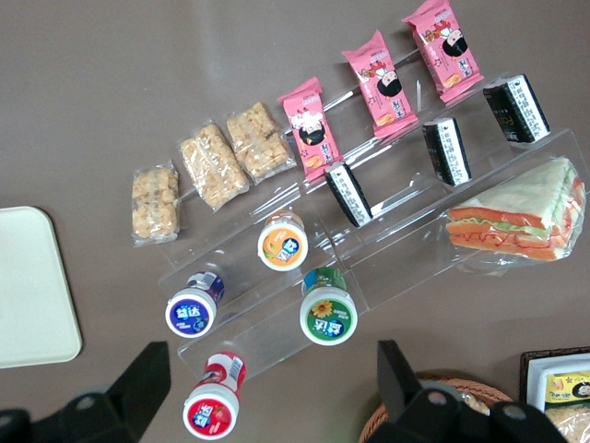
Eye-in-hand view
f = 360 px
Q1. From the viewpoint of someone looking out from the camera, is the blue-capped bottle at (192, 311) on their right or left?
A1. left

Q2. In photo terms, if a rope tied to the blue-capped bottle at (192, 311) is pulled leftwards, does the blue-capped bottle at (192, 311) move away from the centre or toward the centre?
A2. away from the centre

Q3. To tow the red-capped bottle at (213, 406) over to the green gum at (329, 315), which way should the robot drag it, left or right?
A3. right

